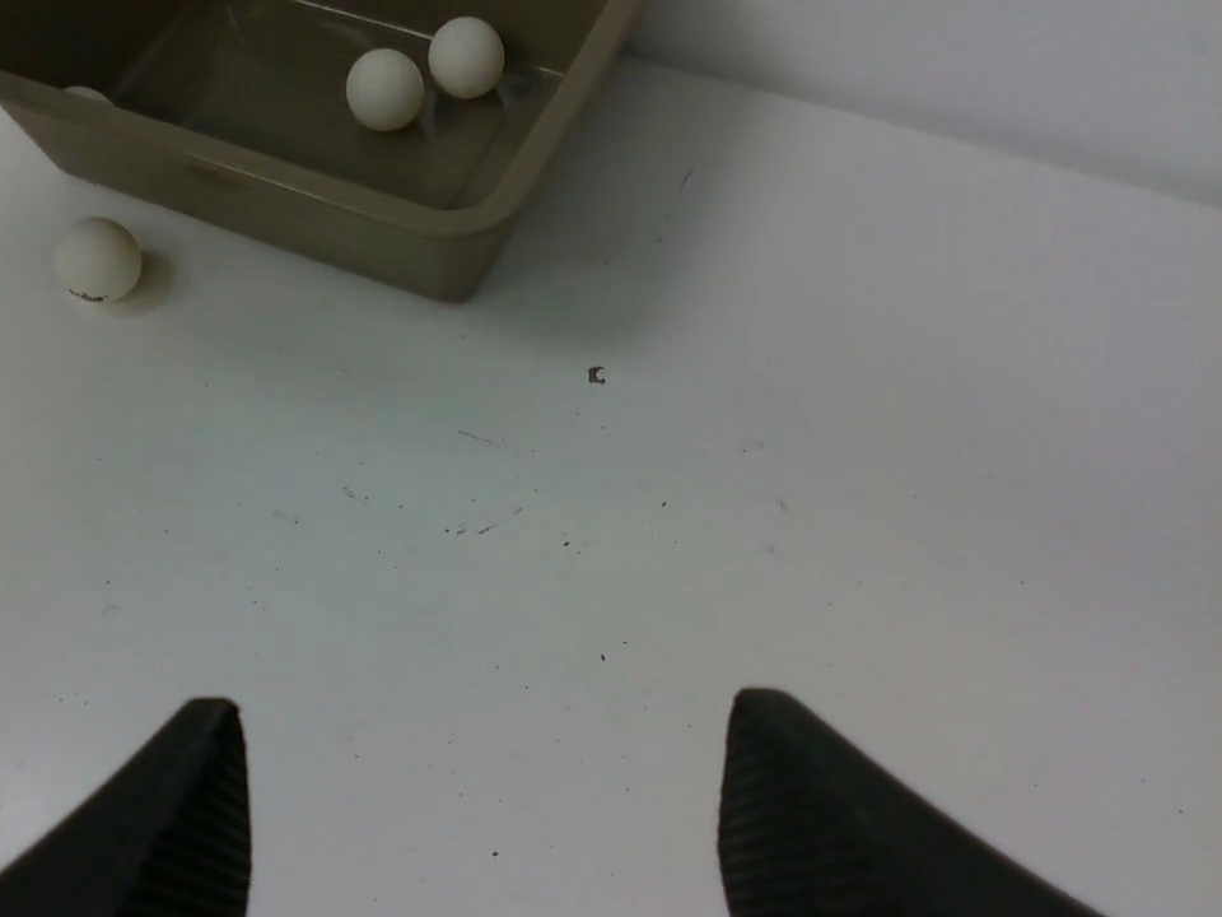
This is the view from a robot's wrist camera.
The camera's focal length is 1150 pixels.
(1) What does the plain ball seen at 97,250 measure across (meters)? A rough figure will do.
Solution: 0.04m
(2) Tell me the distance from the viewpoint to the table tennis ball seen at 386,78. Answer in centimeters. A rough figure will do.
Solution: 59cm
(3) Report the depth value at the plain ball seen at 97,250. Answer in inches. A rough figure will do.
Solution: 21in
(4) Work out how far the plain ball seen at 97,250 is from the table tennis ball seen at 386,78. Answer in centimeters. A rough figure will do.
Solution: 17cm
